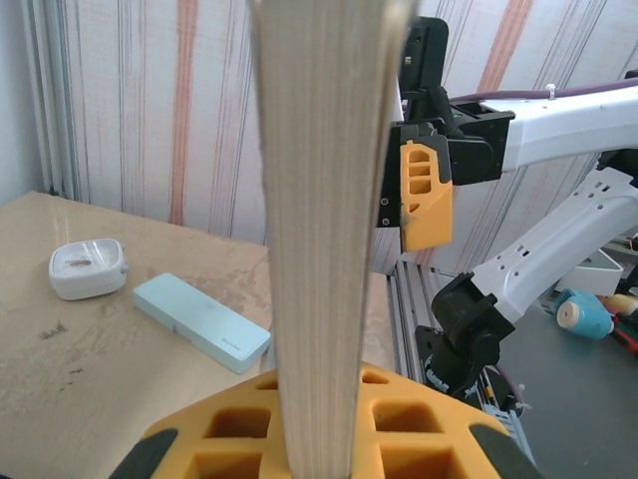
Input: What's the depth of the point at x=233, y=349 in this frame? Roughly is fine. Write numbers in words.
Output: nineteen inches
Input: What distance is there between the point at x=215, y=242 and the point at x=445, y=409? Roughly is fine. Write numbers in words.
Output: twenty-seven inches
Input: From where the camera stands, is the point at x=191, y=425 or the point at x=215, y=242 closer?
Output: the point at x=191, y=425
Input: Is the point at x=127, y=365 nearer the camera than the point at x=205, y=51, or is it the reverse?
Output: the point at x=127, y=365
Input: what is the distance from camera to the point at x=477, y=400 minus the distance to the point at x=445, y=409
Roughly is fine. Write numbers in words.
Output: eighteen inches
